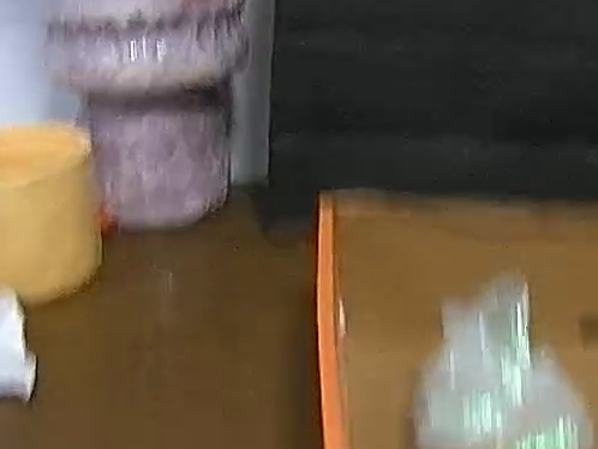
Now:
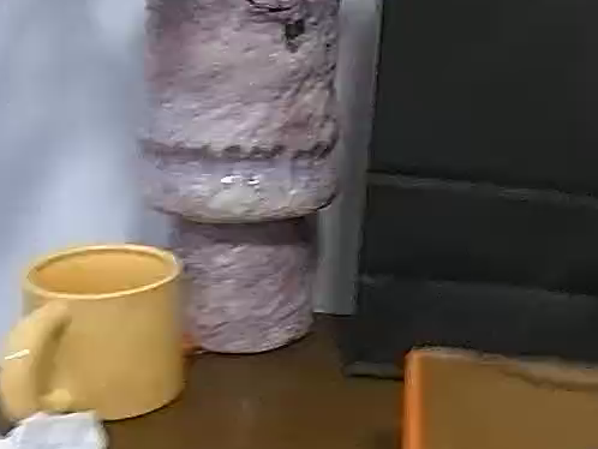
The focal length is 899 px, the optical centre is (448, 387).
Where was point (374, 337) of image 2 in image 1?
[289, 198]
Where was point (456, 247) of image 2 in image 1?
[368, 102]
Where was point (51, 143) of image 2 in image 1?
out of view
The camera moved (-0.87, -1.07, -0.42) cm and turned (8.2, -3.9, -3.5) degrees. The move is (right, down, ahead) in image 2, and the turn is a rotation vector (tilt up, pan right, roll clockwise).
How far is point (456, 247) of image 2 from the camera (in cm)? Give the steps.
Same point in image 1: (368, 102)
Lens distortion: too large to triangulate
Depth by eye ~ 53.5 cm
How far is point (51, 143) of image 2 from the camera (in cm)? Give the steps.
Same point in image 1: out of view, so can't triangulate
Depth by eye ~ 61.9 cm
